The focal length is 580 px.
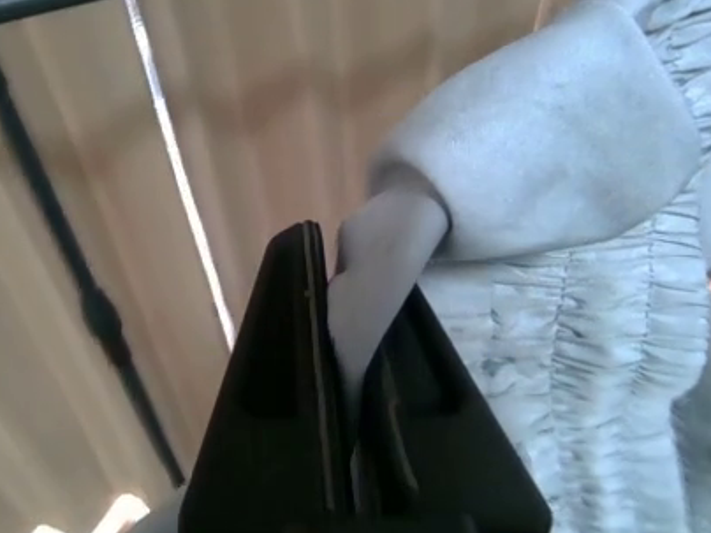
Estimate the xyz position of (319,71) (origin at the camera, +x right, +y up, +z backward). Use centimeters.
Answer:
(-4.6, 24.3, -70.8)

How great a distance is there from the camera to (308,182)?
799 mm

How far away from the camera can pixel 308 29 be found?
2.200 feet

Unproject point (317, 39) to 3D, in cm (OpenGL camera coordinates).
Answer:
(-4.7, 27.4, -68.4)

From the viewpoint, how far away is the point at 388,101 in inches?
30.72

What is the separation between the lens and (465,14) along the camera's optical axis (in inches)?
29.85

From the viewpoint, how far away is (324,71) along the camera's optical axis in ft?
2.331

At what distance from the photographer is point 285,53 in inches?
26.57

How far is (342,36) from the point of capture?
2.284 feet

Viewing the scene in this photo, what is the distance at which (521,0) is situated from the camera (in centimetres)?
78.6

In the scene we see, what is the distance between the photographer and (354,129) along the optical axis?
78.4cm
